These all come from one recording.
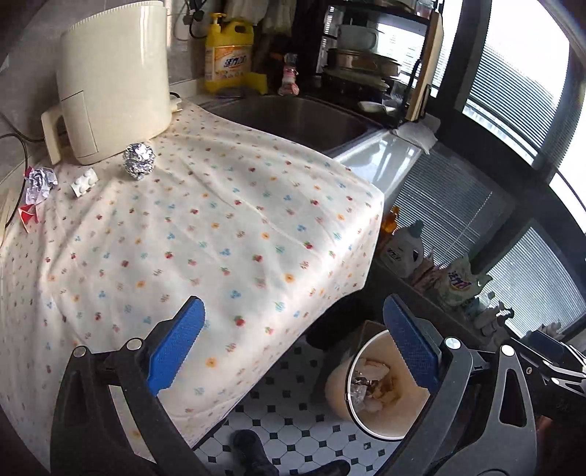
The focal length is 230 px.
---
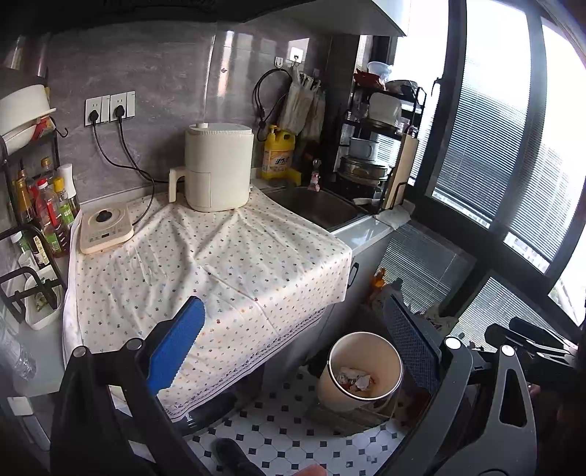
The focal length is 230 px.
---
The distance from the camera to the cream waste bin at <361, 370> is 0.711 m.
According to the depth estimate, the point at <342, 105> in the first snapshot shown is 0.518 m from the camera.
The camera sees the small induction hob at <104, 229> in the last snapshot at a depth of 0.464 m.
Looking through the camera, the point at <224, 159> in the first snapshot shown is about 0.275 m away.
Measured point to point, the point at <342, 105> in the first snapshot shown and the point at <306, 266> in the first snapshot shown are 0.510 m apart.
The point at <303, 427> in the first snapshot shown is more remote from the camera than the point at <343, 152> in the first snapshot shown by 0.394 m.
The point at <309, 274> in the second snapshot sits 0.512 m from the camera.
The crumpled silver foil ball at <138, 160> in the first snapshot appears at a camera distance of 0.224 m.
